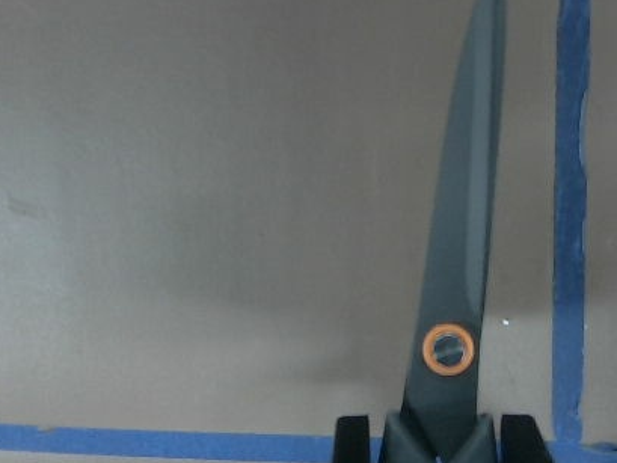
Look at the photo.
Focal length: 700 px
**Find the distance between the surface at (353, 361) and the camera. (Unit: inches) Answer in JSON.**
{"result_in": 9.3}

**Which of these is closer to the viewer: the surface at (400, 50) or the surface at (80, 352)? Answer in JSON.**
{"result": "surface at (400, 50)"}

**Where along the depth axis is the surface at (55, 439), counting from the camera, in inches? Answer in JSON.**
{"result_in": 10.4}

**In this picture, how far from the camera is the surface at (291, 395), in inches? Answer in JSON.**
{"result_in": 9.6}

